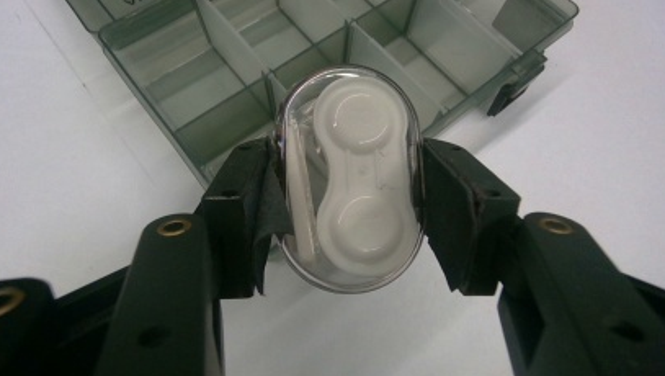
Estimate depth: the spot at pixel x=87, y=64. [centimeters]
19.9 centimetres
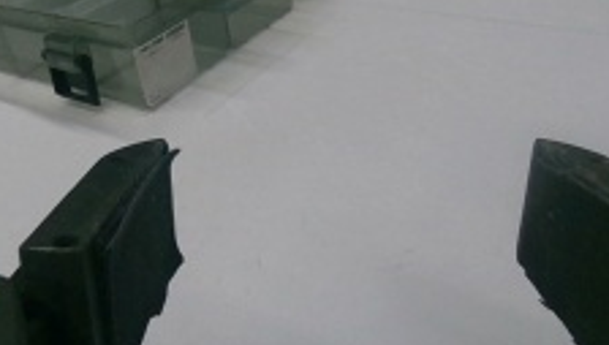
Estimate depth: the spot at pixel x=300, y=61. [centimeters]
29.5 centimetres
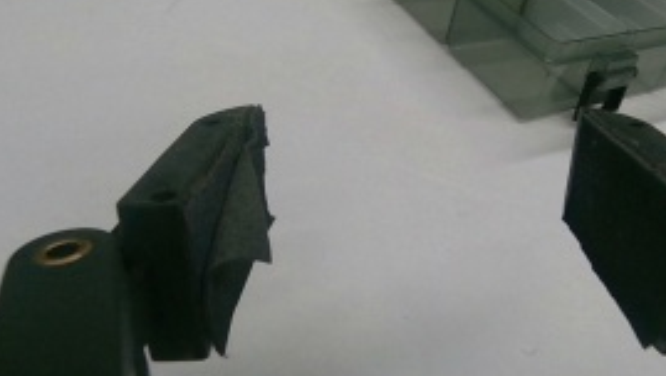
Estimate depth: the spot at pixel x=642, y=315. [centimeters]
8.3 centimetres
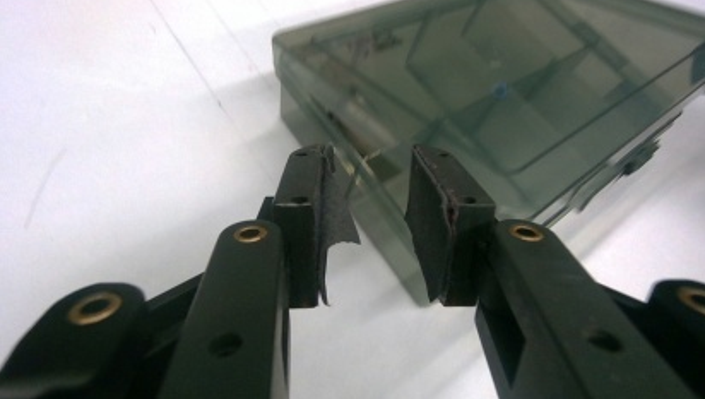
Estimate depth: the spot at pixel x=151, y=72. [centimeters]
19.8 centimetres
